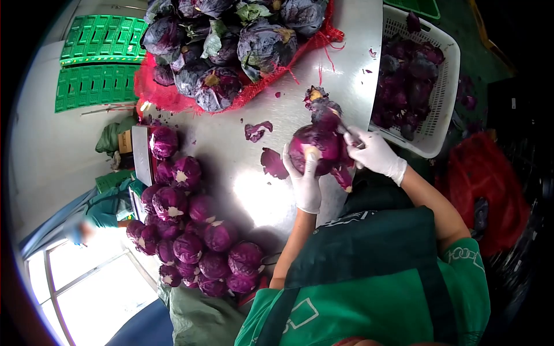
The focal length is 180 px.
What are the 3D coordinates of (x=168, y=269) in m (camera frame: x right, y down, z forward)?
(-0.411, 0.346, 0.483)

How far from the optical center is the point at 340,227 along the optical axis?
268mm

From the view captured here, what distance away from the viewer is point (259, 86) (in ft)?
1.27

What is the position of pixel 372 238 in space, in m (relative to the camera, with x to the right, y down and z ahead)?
(0.126, 0.088, 0.213)

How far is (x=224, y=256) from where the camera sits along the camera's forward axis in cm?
54.0

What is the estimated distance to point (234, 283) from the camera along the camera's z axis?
0.52m

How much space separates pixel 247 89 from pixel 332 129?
220 mm

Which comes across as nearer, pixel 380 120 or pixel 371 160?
pixel 371 160

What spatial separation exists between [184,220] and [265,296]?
0.47 m

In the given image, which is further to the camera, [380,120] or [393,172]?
[380,120]

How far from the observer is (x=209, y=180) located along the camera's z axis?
61.8cm

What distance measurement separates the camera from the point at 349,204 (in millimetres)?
422

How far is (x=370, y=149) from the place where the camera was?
0.29m

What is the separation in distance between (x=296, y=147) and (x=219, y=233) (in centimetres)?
38.6

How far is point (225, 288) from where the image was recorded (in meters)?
0.54

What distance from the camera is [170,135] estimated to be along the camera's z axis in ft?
1.81

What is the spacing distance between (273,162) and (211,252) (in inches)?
14.90

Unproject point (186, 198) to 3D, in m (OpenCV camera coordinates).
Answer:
(-0.321, 0.081, 0.533)

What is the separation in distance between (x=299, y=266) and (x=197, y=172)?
1.530ft

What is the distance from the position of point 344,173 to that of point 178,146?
0.62 m
